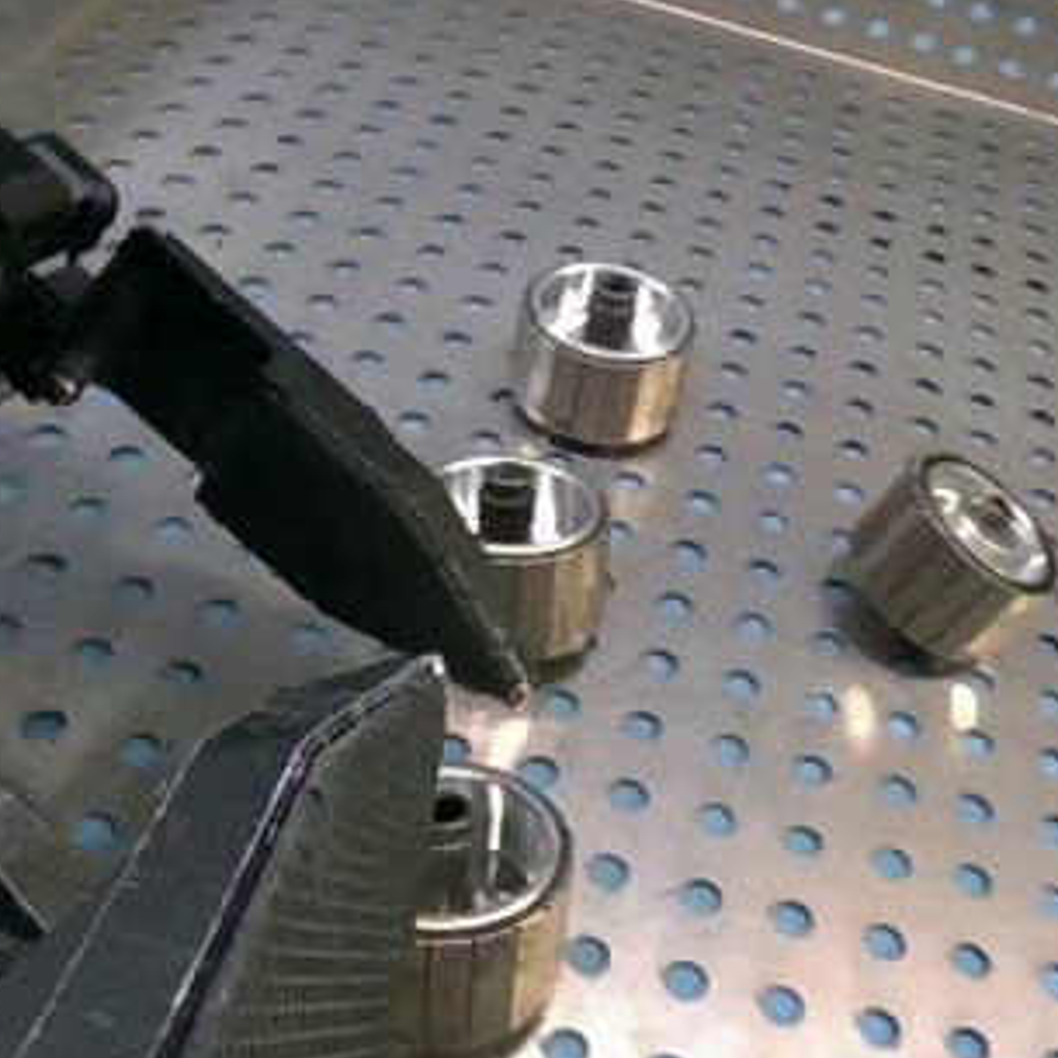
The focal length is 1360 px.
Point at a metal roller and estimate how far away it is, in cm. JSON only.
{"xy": [948, 556], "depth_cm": 24.6}
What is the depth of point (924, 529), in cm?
24.8
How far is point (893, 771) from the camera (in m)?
0.24
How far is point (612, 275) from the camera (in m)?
0.27
